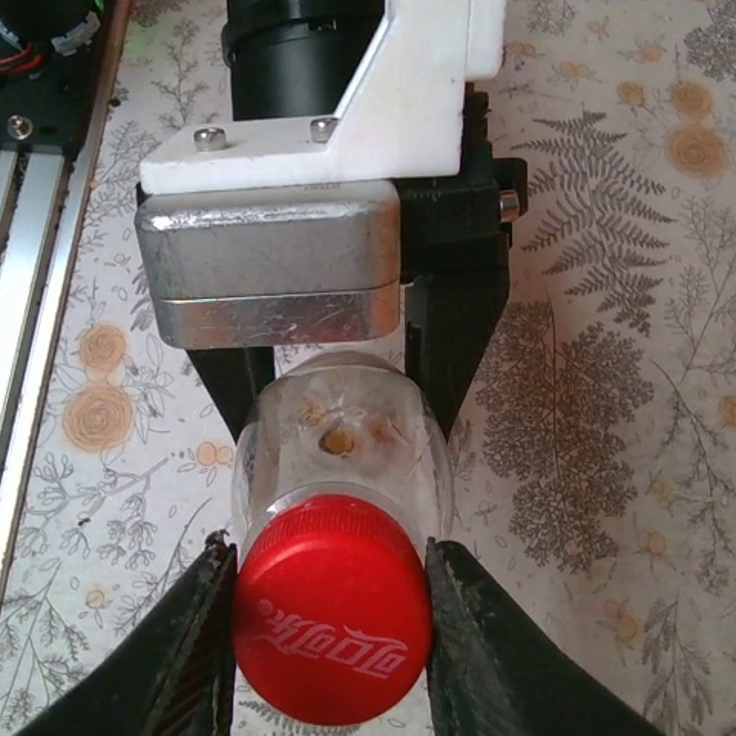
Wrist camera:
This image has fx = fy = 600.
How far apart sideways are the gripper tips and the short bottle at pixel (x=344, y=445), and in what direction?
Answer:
Right 0.4 cm.
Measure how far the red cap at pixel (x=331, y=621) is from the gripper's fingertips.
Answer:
1.0 cm.
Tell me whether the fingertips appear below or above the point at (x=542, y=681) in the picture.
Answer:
Above.
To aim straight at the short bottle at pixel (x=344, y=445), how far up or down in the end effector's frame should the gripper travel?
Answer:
Up 0.6 cm.
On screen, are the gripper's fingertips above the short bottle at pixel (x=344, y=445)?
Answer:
No.
